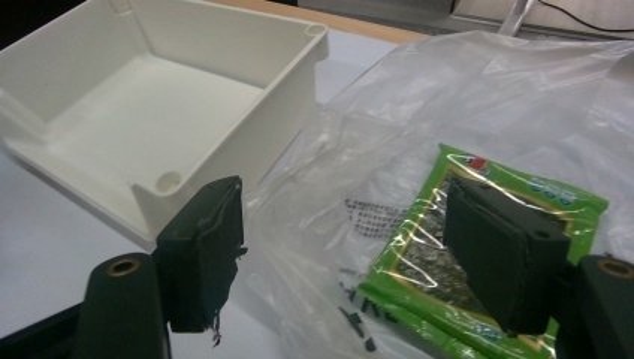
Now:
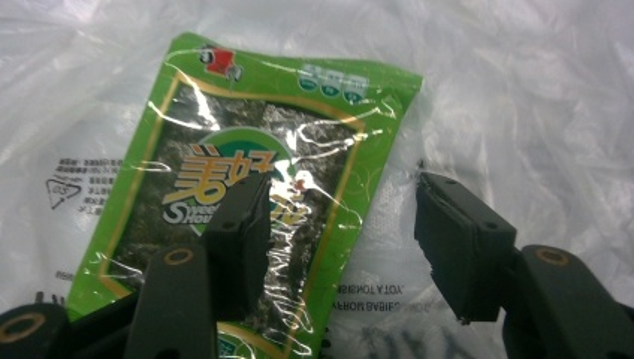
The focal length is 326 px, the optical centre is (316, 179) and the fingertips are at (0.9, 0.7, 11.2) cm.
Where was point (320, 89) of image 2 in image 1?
[543, 192]
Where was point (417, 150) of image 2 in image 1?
[605, 244]
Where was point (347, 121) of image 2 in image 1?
[558, 214]
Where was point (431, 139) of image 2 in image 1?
[617, 240]
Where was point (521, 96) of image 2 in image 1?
out of view
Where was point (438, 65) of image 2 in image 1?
[614, 197]
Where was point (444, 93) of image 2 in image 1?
[624, 214]
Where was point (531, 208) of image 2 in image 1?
out of view
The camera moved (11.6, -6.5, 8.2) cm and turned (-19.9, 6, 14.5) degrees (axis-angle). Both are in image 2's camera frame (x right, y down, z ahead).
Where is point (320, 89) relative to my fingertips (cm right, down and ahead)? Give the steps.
Same point in image 1: (543, 192)
Lens distortion: small
With the camera's turn undone = (543, 192) rotated by (19.9, -6, -14.5) degrees = (492, 24)
Shift in x = 492 − 320 = 172 px
Pixels from centre = 492 − 316 = 176 px
Depth = (focal length × move right − pixels from centre × move ahead) ÷ shift = (326 × 11.6 − 176 × 8.2) ÷ 172 = (3781.6 − 1443.2) ÷ 172 = 2338.4 ÷ 172 = 13.6 cm
Right of the camera = (x − centre x) × depth ÷ focal length = (320 − 316) × 13.6 ÷ 326 = 0.2 cm
Down from the camera = (y − centre y) × depth ÷ focal length = (89 − 179) × 13.6 ÷ 326 = -3.8 cm
From the fingertips = (right, down, depth) − fingertips = (0.2, -3.8, 13.6) − (0.9, 0.7, 11.2) = (-0.7, -4.5, 2.4) cm
Between the fingers? no
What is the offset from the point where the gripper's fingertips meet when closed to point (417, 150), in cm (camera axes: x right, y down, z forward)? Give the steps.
Same point in image 1: (605, 244)
Lens distortion: small
With the camera's turn undone = (605, 244) rotated by (19.9, -6, -14.5) degrees = (549, 63)
Shift in x = 549 − 417 = 132 px
Pixels from centre = 549 − 316 = 233 px
Depth = (focal length × move right − pixels from centre × move ahead) ÷ shift = (326 × 11.6 − 233 × 8.2) ÷ 132 = (3781.6 − 1910.6) ÷ 132 = 1871 ÷ 132 = 14.2 cm
Right of the camera = (x − centre x) × depth ÷ focal length = (417 − 316) × 14.2 ÷ 326 = 4.4 cm
Down from the camera = (y − centre y) × depth ÷ focal length = (150 − 179) × 14.2 ÷ 326 = -1.3 cm
From the fingertips = (right, down, depth) − fingertips = (4.4, -1.3, 14.2) − (0.9, 0.7, 11.2) = (3.5, -2.0, 3.0) cm
Between the fingers? no
